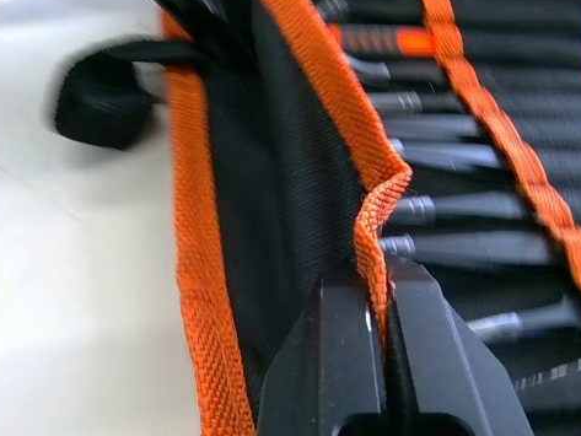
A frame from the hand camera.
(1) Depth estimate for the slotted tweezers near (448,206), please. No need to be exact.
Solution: 0.12 m
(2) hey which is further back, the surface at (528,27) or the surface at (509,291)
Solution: the surface at (528,27)
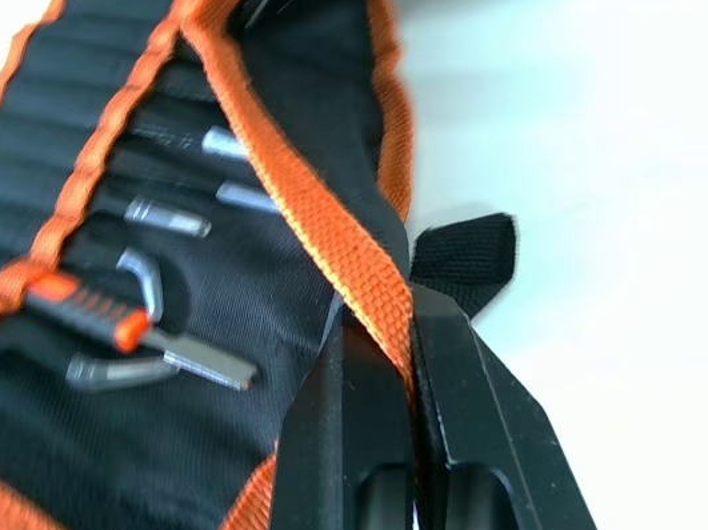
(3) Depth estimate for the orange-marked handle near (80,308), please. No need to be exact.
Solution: 0.14 m
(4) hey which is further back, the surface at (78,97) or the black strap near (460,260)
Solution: the surface at (78,97)
